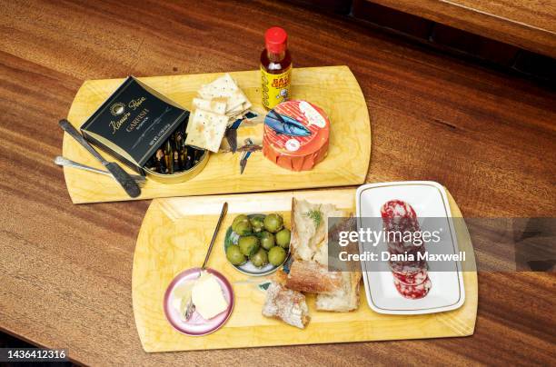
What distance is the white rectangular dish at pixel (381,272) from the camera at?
Approximately 89.8 cm
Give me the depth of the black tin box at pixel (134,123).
Approximately 94.4 cm
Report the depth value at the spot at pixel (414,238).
Approximately 91.1 cm
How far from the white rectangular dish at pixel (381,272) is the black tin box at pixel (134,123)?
Approximately 36.2 cm
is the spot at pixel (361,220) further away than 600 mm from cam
Yes
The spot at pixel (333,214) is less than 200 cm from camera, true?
Yes
